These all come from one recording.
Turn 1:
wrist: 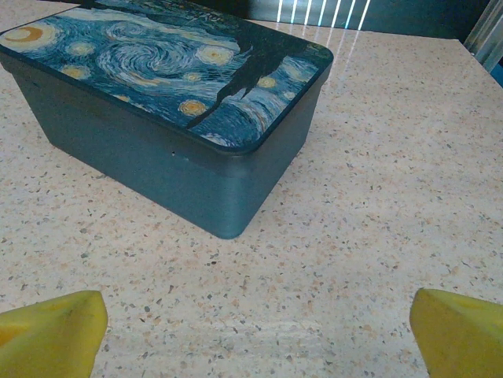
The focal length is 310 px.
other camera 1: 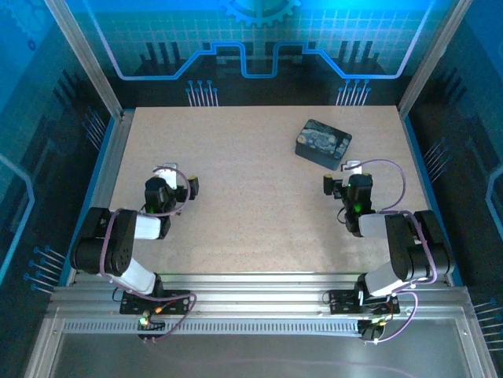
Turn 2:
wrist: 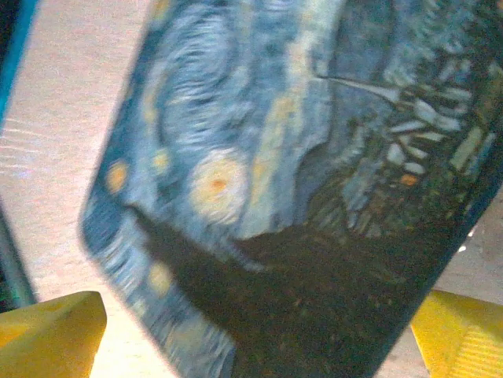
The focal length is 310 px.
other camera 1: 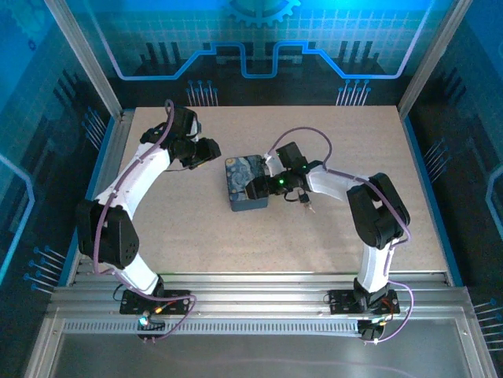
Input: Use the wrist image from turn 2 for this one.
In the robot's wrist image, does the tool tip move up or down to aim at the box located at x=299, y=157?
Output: up
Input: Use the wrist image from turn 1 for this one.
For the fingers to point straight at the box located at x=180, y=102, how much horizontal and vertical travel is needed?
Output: left by 3.8 centimeters, up by 4.5 centimeters
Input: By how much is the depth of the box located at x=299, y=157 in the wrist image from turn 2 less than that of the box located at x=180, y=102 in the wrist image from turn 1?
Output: 7.2 centimeters
